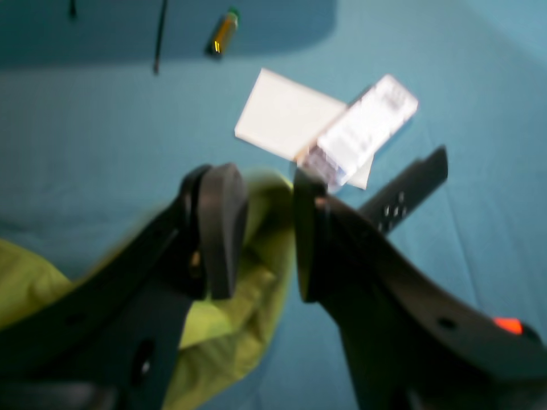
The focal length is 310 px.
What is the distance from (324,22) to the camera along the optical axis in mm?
369

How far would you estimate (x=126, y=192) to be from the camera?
274mm

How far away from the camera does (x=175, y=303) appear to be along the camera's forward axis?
0.084 metres

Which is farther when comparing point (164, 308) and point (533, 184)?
point (533, 184)

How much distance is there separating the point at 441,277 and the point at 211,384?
226 millimetres

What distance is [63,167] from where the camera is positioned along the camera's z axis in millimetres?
270

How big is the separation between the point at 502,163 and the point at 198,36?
0.357 meters

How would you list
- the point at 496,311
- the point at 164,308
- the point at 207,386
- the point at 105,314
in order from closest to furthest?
the point at 105,314
the point at 164,308
the point at 207,386
the point at 496,311

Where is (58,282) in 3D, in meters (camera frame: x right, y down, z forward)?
(-0.173, 0.063, 0.243)

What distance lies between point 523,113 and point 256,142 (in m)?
0.318

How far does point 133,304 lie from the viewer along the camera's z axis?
0.062 meters

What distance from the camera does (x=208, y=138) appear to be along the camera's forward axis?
0.302 meters

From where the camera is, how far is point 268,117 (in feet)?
1.047

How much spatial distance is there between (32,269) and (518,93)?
21.24 inches

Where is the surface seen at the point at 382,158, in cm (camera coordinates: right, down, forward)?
(11.1, -4.8, 32.6)

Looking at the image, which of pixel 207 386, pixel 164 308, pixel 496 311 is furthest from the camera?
pixel 496 311

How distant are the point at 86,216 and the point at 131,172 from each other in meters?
0.054

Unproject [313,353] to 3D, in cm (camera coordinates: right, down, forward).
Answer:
(3.3, 12.5, 26.4)

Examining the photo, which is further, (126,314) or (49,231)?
(49,231)

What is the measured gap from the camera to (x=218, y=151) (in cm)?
29.9

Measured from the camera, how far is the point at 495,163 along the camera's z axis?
1.140 ft

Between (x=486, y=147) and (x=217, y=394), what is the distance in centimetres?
36.6

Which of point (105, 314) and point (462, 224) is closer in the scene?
point (105, 314)
